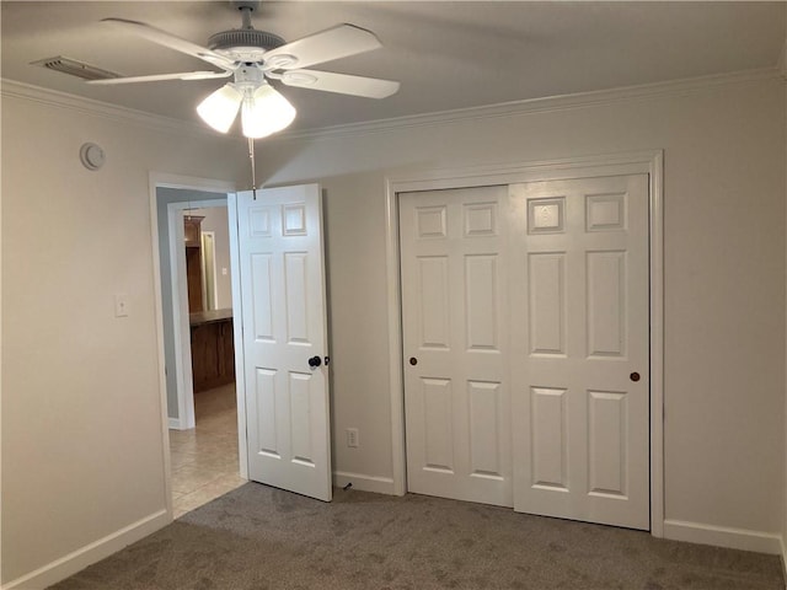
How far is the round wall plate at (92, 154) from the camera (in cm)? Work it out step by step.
Edge pixels: (92, 142), (92, 170)
True size: about 14.7 cm
Size in the image = 170 - 142 = 28 px
Focal length: about 610 px
Distance = focal length * true size / size in the image = 610 * 14.7 / 28 = 320.2 cm
